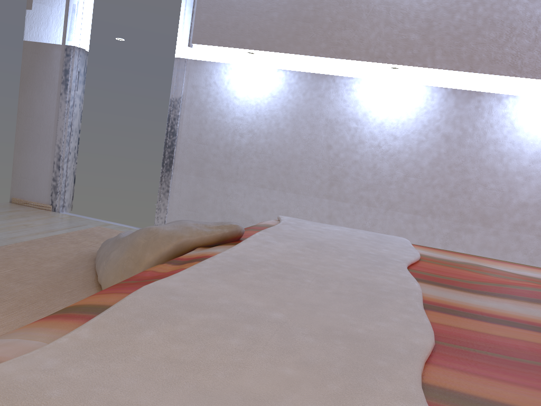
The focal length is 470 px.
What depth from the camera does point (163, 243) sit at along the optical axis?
133 cm

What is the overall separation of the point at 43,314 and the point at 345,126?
241 cm

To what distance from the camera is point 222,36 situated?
121 inches

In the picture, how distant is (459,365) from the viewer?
0.71 meters

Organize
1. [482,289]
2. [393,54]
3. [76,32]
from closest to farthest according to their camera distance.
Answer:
[482,289] < [393,54] < [76,32]

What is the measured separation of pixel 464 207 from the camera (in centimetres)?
299

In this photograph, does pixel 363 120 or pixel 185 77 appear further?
pixel 185 77

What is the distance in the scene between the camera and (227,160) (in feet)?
11.1

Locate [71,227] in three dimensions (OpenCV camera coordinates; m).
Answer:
(-1.41, 0.17, 3.33)

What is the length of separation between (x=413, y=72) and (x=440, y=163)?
1.97 ft

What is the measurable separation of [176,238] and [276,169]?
6.57ft

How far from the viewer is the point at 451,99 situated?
9.71ft

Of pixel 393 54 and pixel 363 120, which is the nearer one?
pixel 393 54

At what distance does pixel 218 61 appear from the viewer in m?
3.33

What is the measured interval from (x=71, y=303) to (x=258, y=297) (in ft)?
2.03

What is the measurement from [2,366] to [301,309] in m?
0.46

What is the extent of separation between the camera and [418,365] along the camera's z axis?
65cm

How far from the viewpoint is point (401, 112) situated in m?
3.04

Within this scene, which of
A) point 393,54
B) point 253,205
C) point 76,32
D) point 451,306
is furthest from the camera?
point 76,32

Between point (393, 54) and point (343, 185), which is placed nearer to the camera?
point (393, 54)

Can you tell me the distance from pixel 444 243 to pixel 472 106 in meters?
0.89

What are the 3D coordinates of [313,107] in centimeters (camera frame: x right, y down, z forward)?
(29, -65, 319)

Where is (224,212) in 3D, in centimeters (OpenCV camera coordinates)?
(-33, 7, 341)
